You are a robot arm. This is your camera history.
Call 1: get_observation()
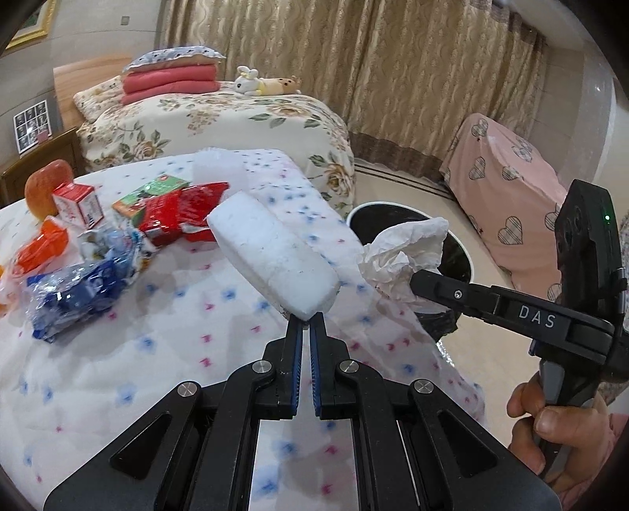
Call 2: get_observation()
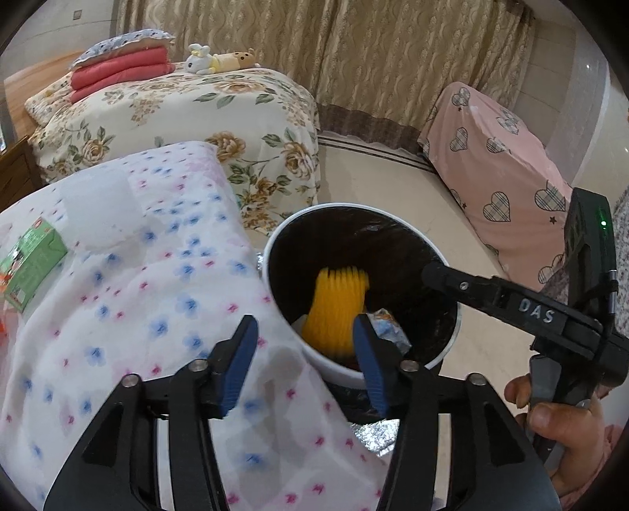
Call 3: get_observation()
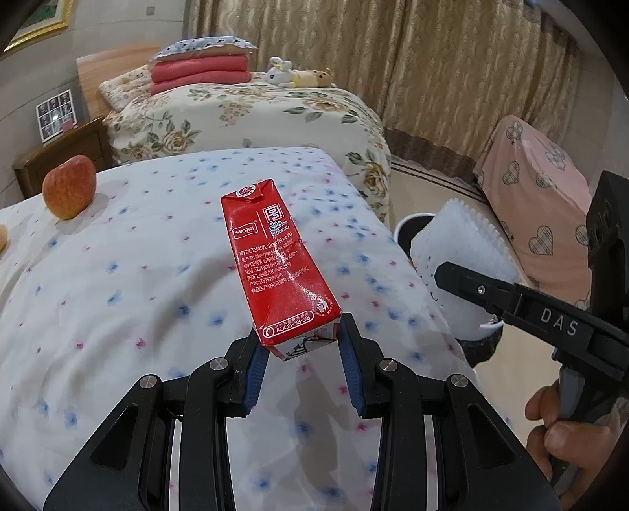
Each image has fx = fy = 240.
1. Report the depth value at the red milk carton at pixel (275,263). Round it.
10 centimeters
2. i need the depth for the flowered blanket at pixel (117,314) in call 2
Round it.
12 centimeters
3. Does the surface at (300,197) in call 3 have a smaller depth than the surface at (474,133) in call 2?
yes
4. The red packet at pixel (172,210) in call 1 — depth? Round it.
18 centimeters
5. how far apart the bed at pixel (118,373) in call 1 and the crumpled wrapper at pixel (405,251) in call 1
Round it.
21 centimeters
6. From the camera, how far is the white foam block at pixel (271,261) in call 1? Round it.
11 centimeters
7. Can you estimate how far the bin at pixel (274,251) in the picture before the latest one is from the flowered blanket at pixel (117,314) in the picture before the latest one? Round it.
15 centimeters
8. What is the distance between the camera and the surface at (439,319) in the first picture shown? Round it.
24 centimeters
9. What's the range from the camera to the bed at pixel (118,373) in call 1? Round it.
11 centimeters
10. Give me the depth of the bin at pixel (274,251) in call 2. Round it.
22 centimeters
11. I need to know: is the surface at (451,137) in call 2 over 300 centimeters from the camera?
no
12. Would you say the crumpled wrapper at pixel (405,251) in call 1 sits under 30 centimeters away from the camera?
yes
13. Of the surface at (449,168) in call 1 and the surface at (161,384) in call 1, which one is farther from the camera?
the surface at (449,168) in call 1
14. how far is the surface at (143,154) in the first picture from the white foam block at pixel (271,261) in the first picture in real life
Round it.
113 centimeters
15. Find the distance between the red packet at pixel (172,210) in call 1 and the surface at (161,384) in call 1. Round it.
13 centimeters
